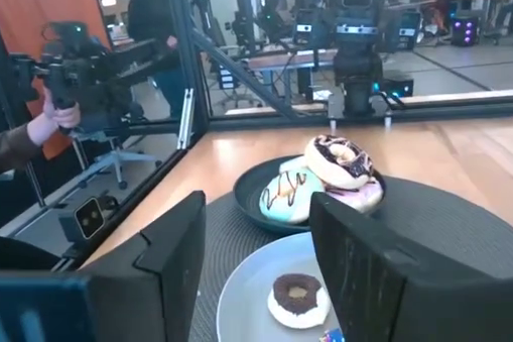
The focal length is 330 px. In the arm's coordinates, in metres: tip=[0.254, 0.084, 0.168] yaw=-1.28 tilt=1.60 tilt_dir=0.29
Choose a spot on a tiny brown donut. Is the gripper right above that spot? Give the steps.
Tiny brown donut: pixel (295, 294)
Spot straight below the gripper: below the image
Error right in the image: about 0.025 m
Error up in the image: about 0.120 m
Image right, in the arm's axes = (cos(yaw), sin(yaw)) = (cos(-1.28), sin(-1.28)) = (0.287, -0.958)
Image up, in the arm's axes = (-sin(yaw), cos(yaw)) = (0.958, 0.287)
Move = error right * image right + error up * image up = 0.025 * (0.287, -0.958) + 0.120 * (0.958, 0.287) = (0.122, 0.010) m
Target = tip + move = (0.254, 0.084) + (0.122, 0.010) = (0.376, 0.094) m
Distance to move = sqrt(0.122^2 + 0.010^2) = 0.122 m
Lined up (within 0.02 m)? 0.122 >= 0.02, so no
